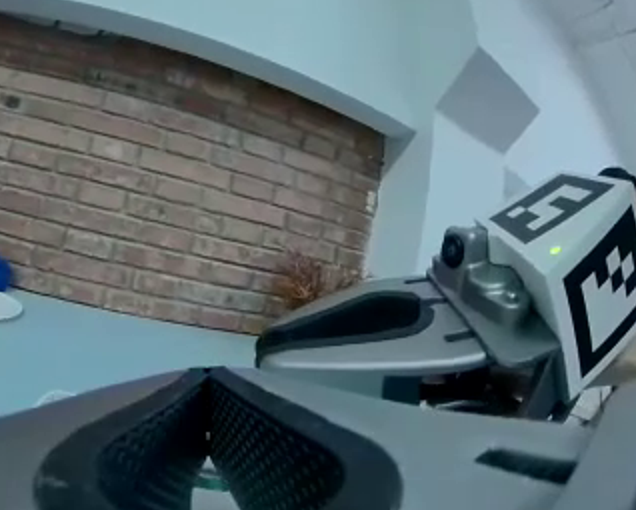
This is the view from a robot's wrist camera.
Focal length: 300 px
Query: What distance is the point at [303, 267] from the camera at, in cm?
Result: 72.8 centimeters.
Query: What distance is the point at [193, 85] from the camera at, in cm?
Result: 64.2 centimeters.
Query: What distance is the point at [457, 375] from the camera at, in cm?
Result: 13.5 centimeters.
